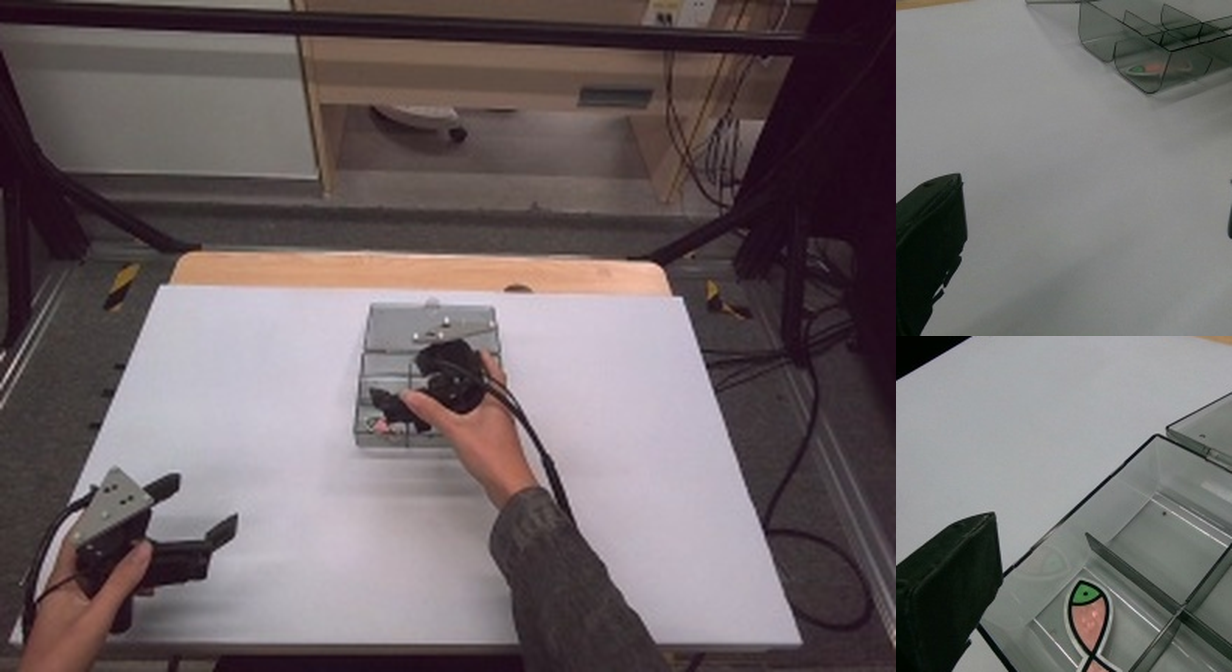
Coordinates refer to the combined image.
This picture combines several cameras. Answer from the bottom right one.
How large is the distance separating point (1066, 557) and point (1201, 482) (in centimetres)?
8.0

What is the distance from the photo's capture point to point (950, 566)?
72 millimetres

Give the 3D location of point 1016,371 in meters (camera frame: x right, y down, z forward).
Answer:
(-0.045, -0.133, 0.336)

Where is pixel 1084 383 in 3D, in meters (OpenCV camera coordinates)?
(0.019, -0.108, 0.291)

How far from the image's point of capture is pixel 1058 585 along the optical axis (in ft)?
0.58

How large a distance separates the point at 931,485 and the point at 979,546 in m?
0.20

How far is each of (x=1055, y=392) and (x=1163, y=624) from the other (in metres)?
0.22

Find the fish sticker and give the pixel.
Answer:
(1091, 629)

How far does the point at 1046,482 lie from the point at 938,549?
16.0 centimetres

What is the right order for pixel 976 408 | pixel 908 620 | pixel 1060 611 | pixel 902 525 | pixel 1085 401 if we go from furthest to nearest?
pixel 976 408, pixel 1085 401, pixel 902 525, pixel 1060 611, pixel 908 620

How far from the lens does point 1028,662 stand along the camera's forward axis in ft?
0.53

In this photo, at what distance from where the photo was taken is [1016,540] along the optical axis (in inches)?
8.26

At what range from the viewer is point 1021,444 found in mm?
265

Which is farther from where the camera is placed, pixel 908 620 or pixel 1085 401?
pixel 1085 401

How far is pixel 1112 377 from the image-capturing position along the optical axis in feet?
0.93

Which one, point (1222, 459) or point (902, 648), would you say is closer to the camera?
point (902, 648)

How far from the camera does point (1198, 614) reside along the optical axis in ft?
0.48

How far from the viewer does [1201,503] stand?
6.93 inches
